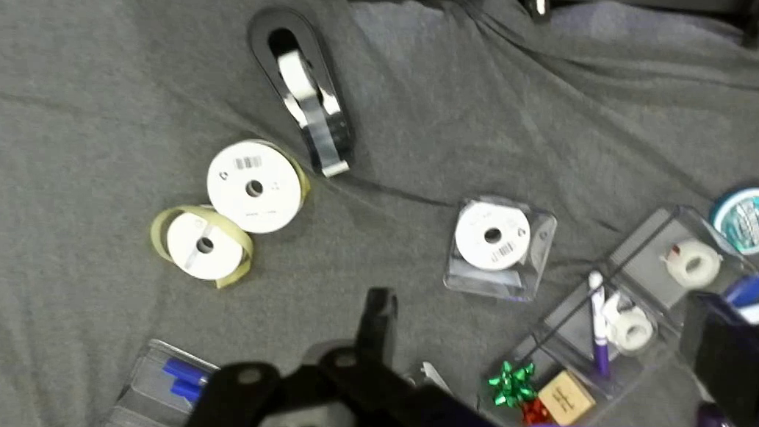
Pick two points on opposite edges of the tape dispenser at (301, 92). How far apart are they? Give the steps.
Real size ~ 5.6 cm
Endpoints: (283, 102), (332, 76)
Size in pixels = sqrt((332 - 283)**2 + (102 - 76)**2) = 55 px
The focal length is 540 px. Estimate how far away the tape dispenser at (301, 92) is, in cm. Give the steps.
Distance = focal length * real size / size in pixels = 540 * 5.6 / 55 = 55.0 cm
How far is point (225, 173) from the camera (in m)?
0.580
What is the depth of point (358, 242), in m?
0.636
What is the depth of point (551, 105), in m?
0.590
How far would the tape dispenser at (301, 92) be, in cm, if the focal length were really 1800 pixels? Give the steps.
Distance = focal length * real size / size in pixels = 1800 * 5.6 / 55 = 183.3 cm
